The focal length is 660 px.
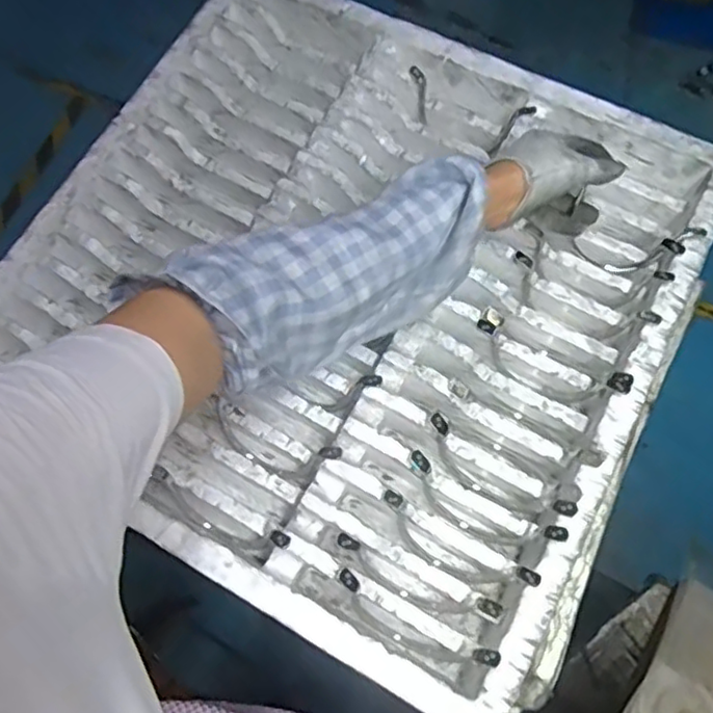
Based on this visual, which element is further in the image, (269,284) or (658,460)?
(658,460)

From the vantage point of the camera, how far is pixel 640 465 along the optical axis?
1298 mm

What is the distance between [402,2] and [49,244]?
1.412m

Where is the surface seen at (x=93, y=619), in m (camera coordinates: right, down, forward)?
(-0.102, 0.102, 0.252)

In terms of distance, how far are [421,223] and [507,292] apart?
15.1cm

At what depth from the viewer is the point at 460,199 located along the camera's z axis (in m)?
0.482

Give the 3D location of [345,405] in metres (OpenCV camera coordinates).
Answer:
(-0.010, 0.043, 0.577)

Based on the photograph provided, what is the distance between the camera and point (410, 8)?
1.701 m

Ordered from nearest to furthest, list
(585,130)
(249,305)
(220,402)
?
(249,305), (220,402), (585,130)

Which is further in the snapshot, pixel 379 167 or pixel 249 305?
pixel 379 167

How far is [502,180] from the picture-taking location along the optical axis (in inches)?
20.12

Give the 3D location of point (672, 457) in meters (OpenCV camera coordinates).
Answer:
(0.613, 0.196, 1.317)

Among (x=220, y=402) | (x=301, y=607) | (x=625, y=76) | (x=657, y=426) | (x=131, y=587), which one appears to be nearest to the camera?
(x=301, y=607)

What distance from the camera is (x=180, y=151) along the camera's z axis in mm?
654

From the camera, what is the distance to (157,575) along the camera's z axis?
1.215 metres

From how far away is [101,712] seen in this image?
25.2 centimetres

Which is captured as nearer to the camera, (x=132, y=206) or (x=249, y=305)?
(x=249, y=305)

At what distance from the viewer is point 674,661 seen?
51.9 cm

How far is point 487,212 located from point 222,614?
1033 mm

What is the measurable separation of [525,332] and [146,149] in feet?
1.335

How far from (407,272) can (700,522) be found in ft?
3.484

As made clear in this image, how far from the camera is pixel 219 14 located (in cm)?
68.7

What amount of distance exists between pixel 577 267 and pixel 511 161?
15.3cm
